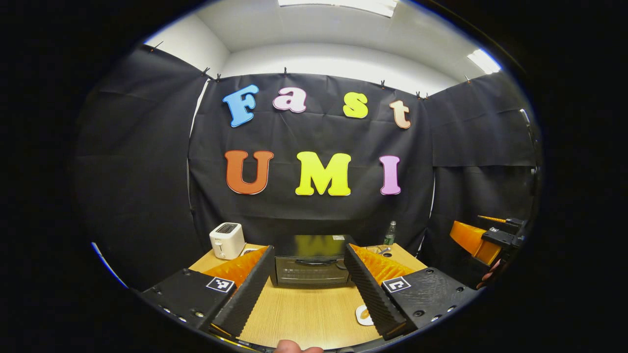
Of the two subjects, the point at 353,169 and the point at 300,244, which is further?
the point at 353,169

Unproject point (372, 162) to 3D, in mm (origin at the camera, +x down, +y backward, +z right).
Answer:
(-131, -928, 368)

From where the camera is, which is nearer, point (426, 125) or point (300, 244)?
point (300, 244)

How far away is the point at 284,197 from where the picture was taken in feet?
2.890

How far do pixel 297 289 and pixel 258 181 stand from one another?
670 millimetres

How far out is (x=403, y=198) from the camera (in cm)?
89.7

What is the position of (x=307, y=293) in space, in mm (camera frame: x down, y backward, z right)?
(438, -403, -21)

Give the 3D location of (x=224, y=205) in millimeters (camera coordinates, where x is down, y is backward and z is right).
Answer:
(166, -811, -526)

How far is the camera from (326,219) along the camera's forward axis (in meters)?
0.893

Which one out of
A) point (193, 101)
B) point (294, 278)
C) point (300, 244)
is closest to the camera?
point (294, 278)

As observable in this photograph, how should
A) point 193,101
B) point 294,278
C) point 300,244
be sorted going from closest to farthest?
point 294,278 < point 300,244 < point 193,101

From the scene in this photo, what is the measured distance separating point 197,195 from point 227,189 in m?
0.226

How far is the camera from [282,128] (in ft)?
2.922

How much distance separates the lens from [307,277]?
0.417 metres

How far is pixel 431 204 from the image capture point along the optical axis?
863 mm

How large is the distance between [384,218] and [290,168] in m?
0.694

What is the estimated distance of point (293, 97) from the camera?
0.888m

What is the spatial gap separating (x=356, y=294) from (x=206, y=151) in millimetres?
1096

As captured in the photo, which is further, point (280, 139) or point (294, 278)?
point (280, 139)

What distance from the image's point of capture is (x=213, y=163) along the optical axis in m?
0.797

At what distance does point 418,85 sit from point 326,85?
860 mm

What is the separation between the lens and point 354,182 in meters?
0.920

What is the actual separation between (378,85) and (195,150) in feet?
4.568
